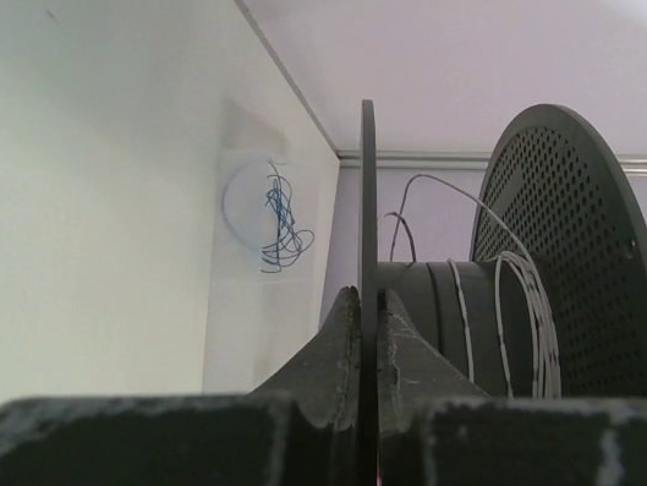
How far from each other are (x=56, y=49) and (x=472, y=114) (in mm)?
617

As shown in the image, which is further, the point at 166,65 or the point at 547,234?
the point at 166,65

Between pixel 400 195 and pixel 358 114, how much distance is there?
0.664 feet

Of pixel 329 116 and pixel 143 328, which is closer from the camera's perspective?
pixel 143 328

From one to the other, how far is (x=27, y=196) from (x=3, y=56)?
0.283 feet

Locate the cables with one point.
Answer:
(536, 310)

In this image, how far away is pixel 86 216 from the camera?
0.41m

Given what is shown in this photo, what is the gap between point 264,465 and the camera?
0.107ft

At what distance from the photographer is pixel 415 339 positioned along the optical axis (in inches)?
4.02

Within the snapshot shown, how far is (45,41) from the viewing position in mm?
366

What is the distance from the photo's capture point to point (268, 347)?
733 mm

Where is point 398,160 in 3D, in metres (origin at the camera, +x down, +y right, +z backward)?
(-0.159, 0.147, -1.008)

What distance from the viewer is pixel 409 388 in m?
0.08

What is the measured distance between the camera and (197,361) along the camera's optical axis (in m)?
0.57

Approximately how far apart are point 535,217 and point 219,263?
1.456ft

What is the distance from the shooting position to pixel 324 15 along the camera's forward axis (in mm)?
635

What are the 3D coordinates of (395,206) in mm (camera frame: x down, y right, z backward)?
(-71, 141, -1007)

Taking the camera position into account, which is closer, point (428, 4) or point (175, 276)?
point (175, 276)
